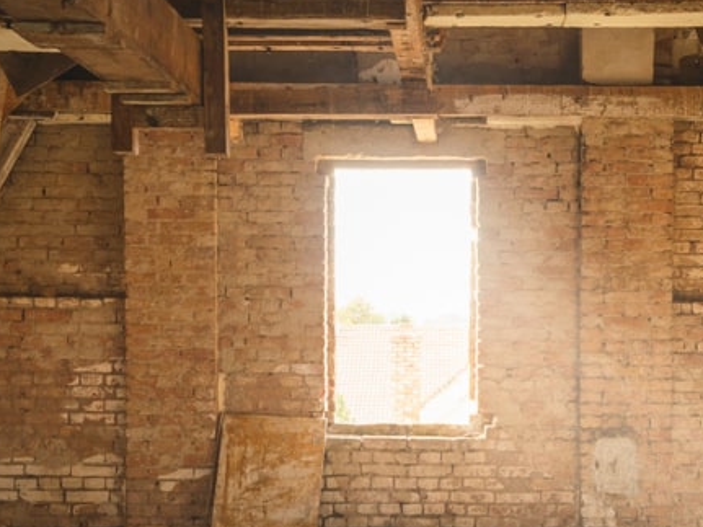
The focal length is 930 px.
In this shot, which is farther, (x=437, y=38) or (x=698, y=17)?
(x=437, y=38)

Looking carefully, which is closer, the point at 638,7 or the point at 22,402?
the point at 638,7

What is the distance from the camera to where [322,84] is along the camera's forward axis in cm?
627

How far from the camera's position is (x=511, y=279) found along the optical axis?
630 cm

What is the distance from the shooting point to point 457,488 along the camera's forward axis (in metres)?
6.28

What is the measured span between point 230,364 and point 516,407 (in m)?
1.99

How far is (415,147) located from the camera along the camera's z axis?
6510 millimetres

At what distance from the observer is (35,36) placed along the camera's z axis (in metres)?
2.98

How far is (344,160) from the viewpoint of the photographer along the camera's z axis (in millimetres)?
6630

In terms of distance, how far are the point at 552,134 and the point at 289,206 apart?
1855 millimetres

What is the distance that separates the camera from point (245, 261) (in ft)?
21.6

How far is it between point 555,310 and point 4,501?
13.3 feet

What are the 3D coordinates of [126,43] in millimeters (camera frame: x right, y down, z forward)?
(-676, -665, 3082)

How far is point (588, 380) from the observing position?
20.0ft

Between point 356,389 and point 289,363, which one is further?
point 356,389

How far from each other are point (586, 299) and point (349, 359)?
21.3ft

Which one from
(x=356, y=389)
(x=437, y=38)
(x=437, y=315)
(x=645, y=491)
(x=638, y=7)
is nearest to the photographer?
(x=638, y=7)

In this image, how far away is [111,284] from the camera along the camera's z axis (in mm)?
6798

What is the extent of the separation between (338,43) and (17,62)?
1.45 m

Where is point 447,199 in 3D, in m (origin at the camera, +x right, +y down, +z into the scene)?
(0.73, -0.46, 6.99)

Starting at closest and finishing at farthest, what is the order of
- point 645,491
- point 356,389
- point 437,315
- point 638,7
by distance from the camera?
point 638,7 < point 645,491 < point 356,389 < point 437,315

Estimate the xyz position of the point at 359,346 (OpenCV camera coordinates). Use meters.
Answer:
(0.13, 1.11, 12.38)

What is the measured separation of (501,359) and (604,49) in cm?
216
